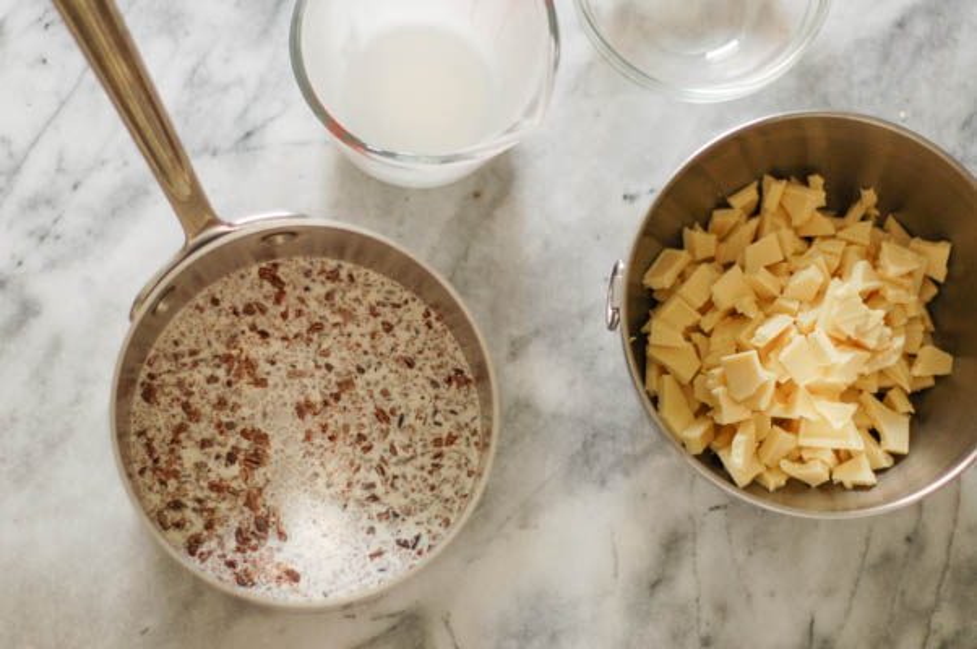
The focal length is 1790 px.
Measured across, the chopped white chocolate @ <794, 335> comes to 0.137 m.
The maximum extent of the white chocolate chunk @ <886, 425> is roughly 0.031 m.
Measured across, the stainless steel mixing bowl @ <899, 193> comes to 0.174 m.
The 3D distance between the stainless steel mixing bowl @ <899, 193> and the white chocolate chunk @ <886, 425> comes to 0.102 m.
